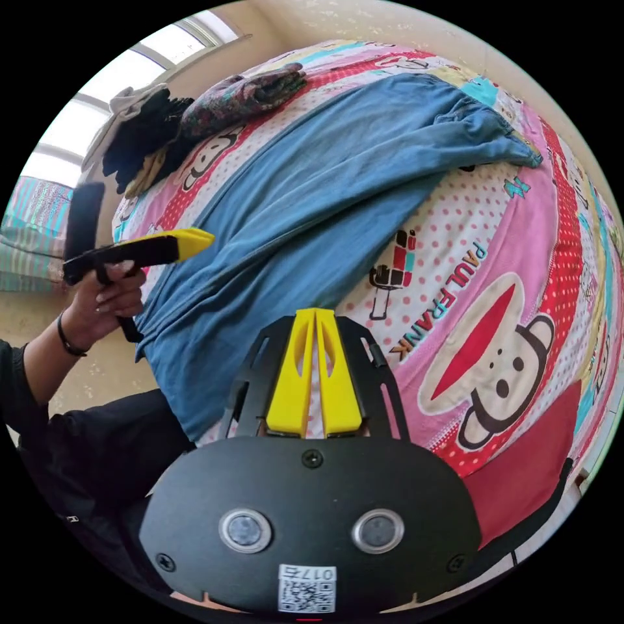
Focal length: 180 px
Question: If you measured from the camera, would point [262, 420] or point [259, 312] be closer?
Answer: Point [262, 420] sits closer.

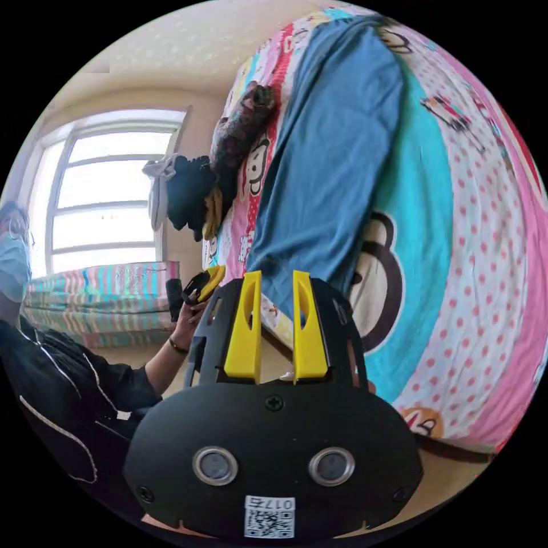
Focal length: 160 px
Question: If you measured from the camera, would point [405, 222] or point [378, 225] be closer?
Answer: Point [405, 222] sits closer.

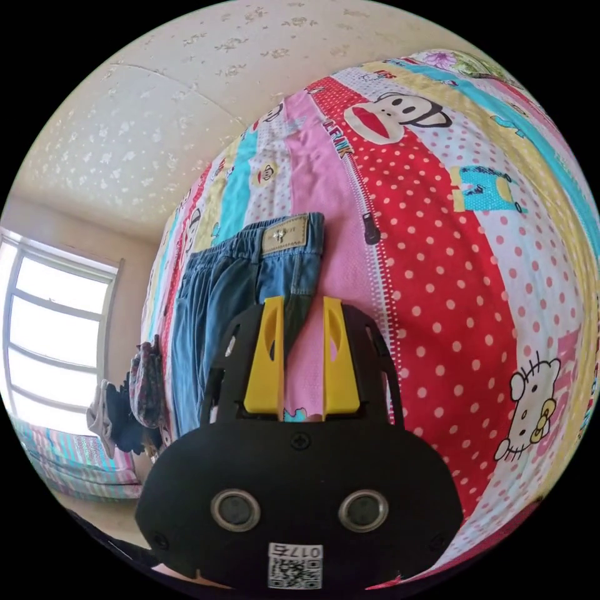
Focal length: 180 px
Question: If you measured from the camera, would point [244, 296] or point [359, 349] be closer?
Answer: Point [359, 349] sits closer.

